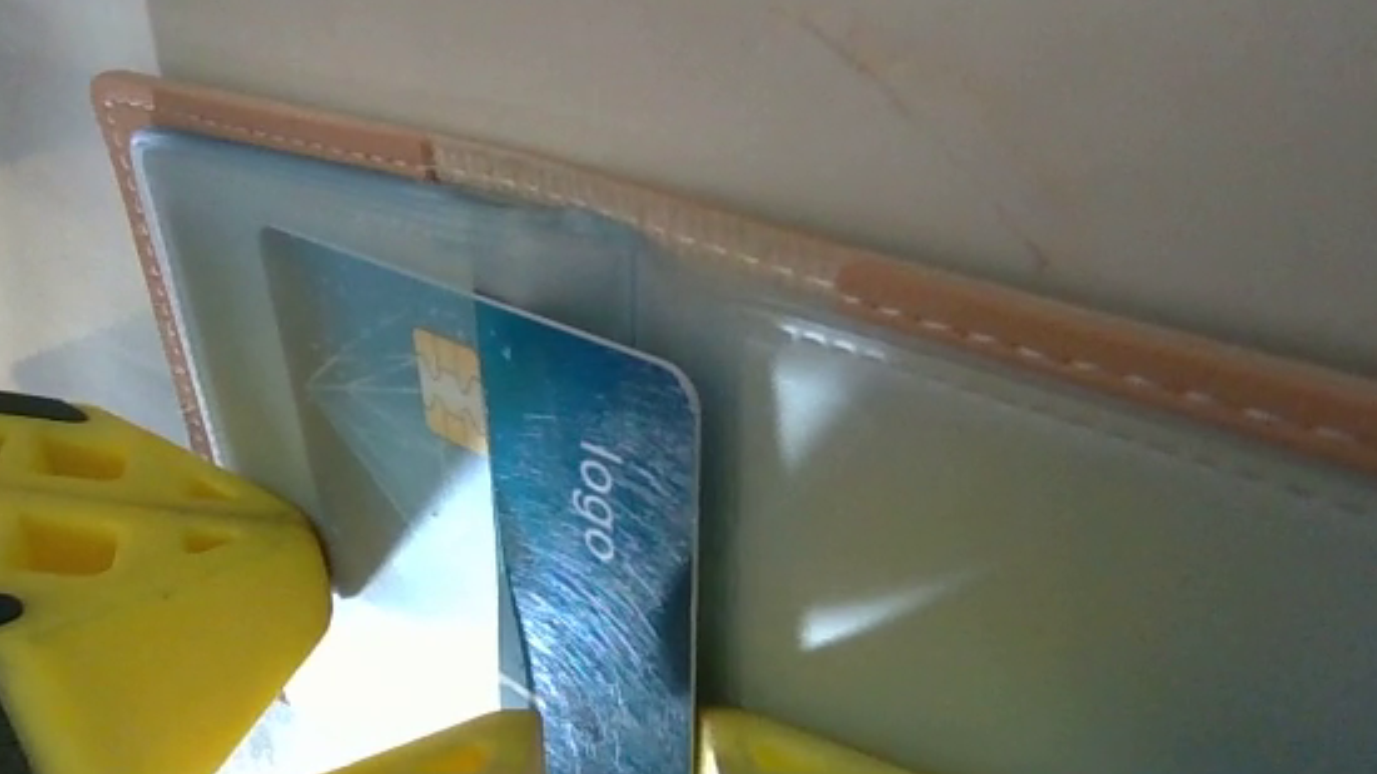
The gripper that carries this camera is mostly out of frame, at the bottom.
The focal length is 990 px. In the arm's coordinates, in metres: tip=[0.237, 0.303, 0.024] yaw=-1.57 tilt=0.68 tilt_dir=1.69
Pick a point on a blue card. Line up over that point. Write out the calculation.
Blue card: pixel (594, 532)
Where the gripper would land: (628, 749)
Error right in the image ~ -0.005 m
Error up in the image ~ 0.023 m
Image right, in the arm's axes = (cos(yaw), sin(yaw)) = (cos(-1.57), sin(-1.57)) = (0.001, -1.000)
Image up, in the arm's axes = (-sin(yaw), cos(yaw)) = (1.000, 0.001)
Move = error right * image right + error up * image up = -0.005 * (0.001, -1.000) + 0.023 * (1.000, 0.001) = (0.023, 0.005) m
New position = tip + move = (0.237, 0.303) + (0.023, 0.005) = (0.260, 0.308) m
Length of the move = sqrt(0.023**2 + 0.005**2) = 0.024 m
Lined up already (within 0.02 m)? 0.024 >= 0.02, so no
